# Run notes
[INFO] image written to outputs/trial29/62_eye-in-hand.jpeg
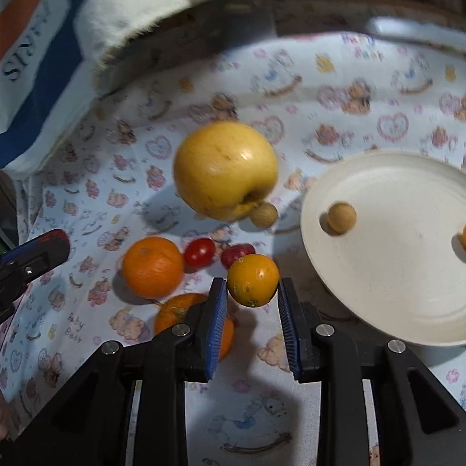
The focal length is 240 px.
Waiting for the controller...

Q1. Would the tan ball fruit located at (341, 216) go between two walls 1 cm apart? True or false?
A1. false

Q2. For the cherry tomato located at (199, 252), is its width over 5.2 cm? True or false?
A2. false

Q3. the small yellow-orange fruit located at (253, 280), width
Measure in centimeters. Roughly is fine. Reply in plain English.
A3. That'd be about 3 cm.

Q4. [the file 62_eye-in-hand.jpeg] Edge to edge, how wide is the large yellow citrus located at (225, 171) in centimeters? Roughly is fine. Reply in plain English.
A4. Roughly 9 cm.

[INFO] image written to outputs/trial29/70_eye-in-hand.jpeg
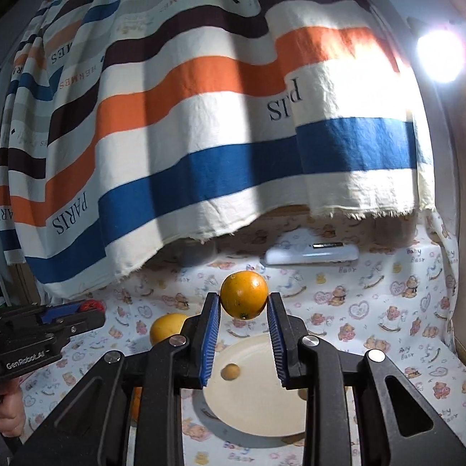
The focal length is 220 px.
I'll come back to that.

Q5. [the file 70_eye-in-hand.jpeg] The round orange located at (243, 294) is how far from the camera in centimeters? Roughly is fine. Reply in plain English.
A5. I'd estimate 11 cm.

